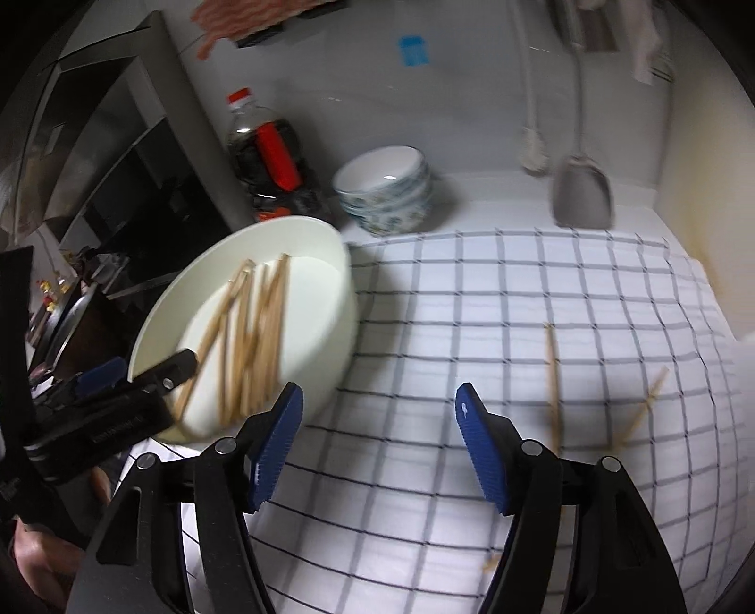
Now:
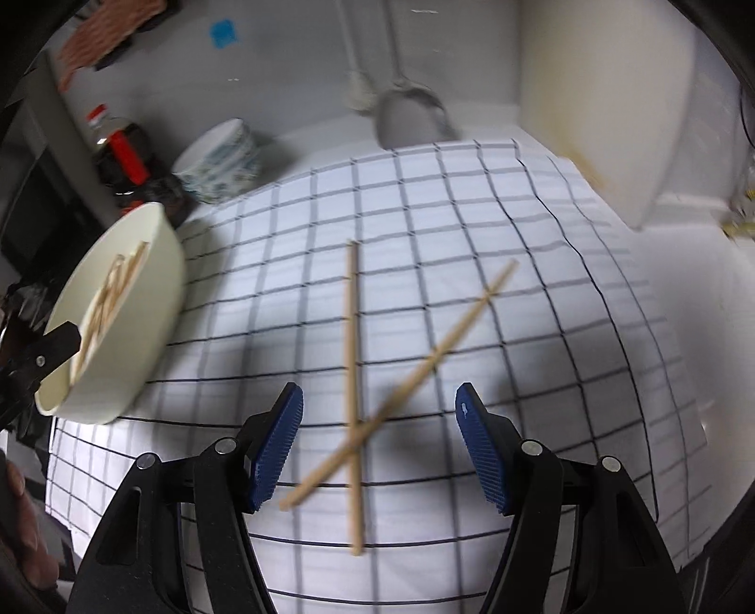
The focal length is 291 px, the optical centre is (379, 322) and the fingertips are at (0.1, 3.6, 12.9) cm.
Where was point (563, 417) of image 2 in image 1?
[675, 499]
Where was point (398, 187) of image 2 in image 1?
[578, 271]
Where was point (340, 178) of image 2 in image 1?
[526, 247]
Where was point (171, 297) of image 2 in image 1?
[347, 333]
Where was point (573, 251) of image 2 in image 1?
[701, 363]
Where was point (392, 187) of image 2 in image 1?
[573, 270]
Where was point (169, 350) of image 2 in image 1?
[338, 396]
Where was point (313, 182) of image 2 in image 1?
[499, 244]
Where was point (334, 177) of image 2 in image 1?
[520, 245]
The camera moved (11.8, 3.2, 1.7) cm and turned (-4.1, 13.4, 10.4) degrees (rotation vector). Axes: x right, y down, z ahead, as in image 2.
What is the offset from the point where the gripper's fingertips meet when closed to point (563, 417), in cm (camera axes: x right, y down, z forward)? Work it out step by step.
Same point in image 1: (675, 499)
Lens distortion: too large to triangulate
Estimated depth ≈ 14.7 cm
Right of the camera ≈ 11.4 cm
Down from the camera ≈ 5.9 cm
Offset = (right, down, depth) - fingertips = (11.4, 5.9, 14.7) - (0.1, 3.6, 12.9) = (11.3, 2.3, 1.8) cm
If I closed now, would that point be between the fingertips? no
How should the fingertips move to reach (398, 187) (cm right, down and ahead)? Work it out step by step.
Same point in image 1: (578, 271)
Lens distortion: too large to triangulate
Estimated depth ≈ 27.9 cm
Right of the camera ≈ 2.0 cm
Down from the camera ≈ -14.0 cm
Offset = (right, down, depth) - fingertips = (2.0, -14.0, 27.9) - (0.1, 3.6, 12.9) = (1.9, -17.6, 15.0) cm
If I closed now, would that point be between the fingertips? no
